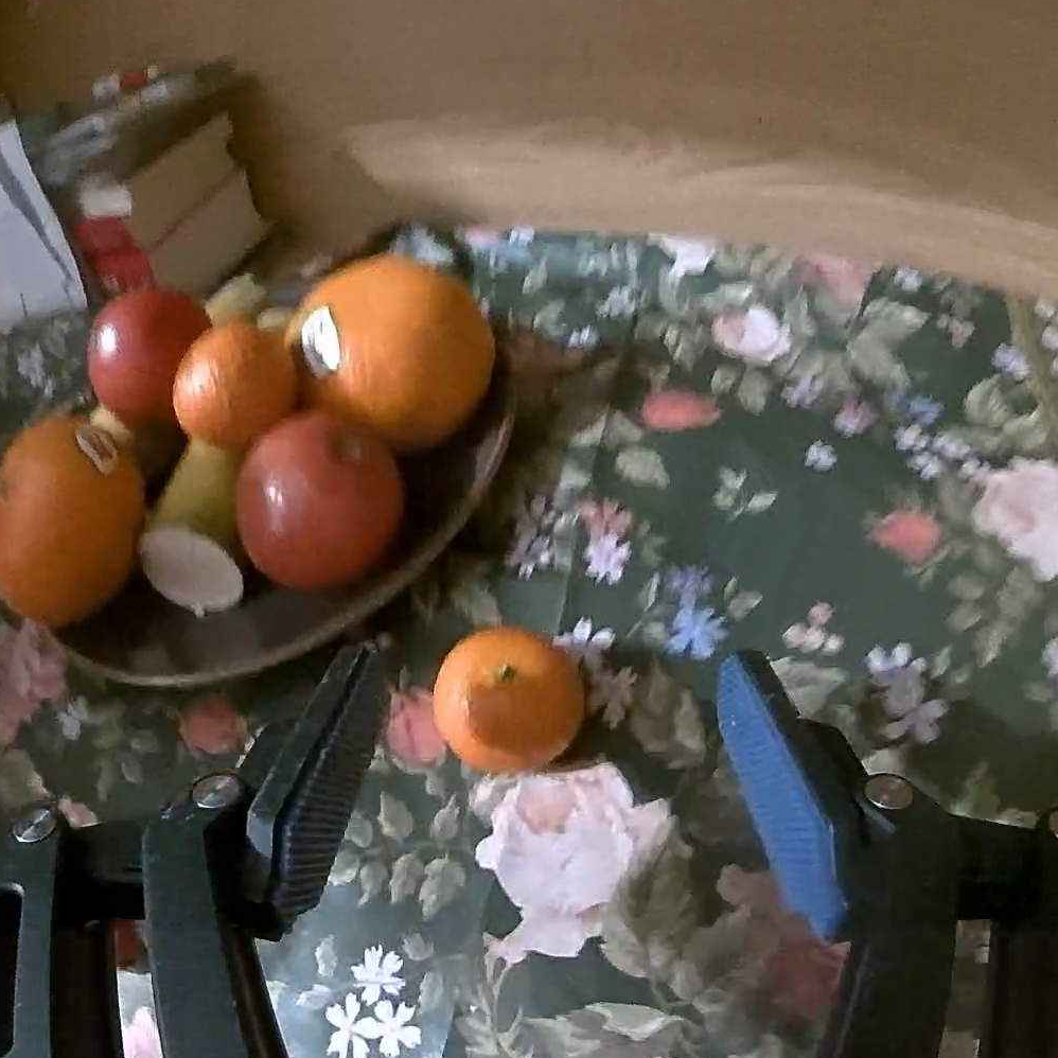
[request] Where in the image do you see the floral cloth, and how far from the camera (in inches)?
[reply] [832, 480], 7.6 inches
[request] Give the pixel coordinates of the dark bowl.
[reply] [313, 639]
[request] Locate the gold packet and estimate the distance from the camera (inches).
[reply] I can't tell, because I don't see any gold packet.
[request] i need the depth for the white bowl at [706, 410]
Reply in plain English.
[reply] There isn't a white bowl in this view.
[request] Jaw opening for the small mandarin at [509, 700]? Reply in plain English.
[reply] The small mandarin at [509, 700]: about 1.4 inches.
